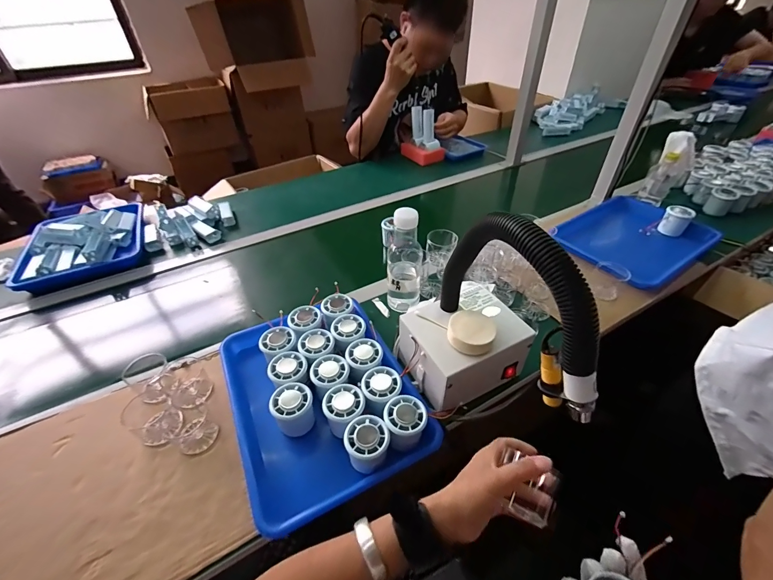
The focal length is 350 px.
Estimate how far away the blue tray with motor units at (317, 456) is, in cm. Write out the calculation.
Edges: (257, 530), (442, 425)
Actual size ≈ 32.4 cm
Apparent size = √((442 - 257)² + (530 - 425)²) = 213 px
Depth = focal length × actual size / apparent size = 350 × 32.4 / 213 = 53.2 cm
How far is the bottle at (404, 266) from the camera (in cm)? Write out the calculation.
Edges: (404, 207), (404, 312)
Actual size ≈ 19.4 cm
Apparent size = 312 - 207 = 105 px
Depth = focal length × actual size / apparent size = 350 × 19.4 / 105 = 64.7 cm
